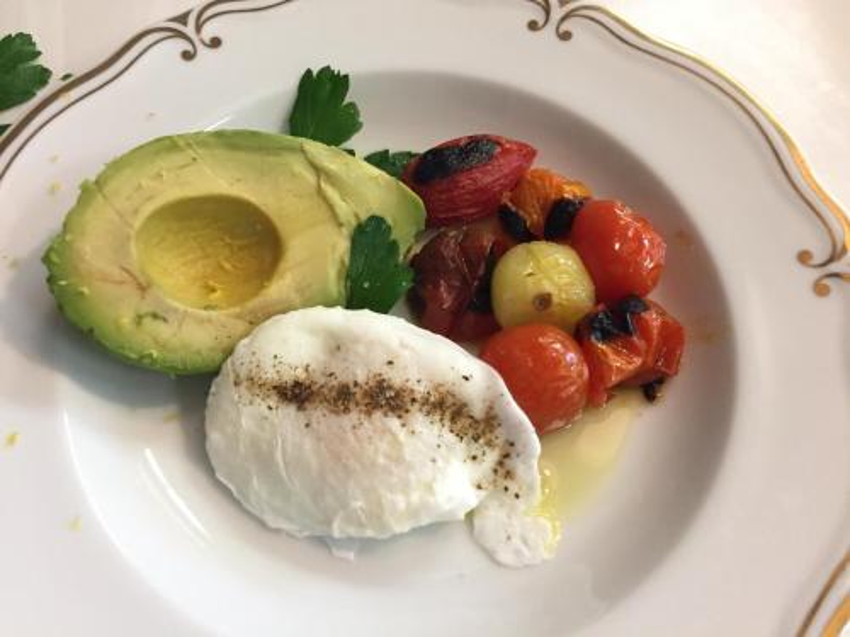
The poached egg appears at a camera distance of 300 mm.
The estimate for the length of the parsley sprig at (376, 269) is 25 mm.
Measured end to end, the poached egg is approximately 84 mm.
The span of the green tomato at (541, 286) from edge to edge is 26 mm.
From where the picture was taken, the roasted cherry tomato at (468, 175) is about 338 mm away.
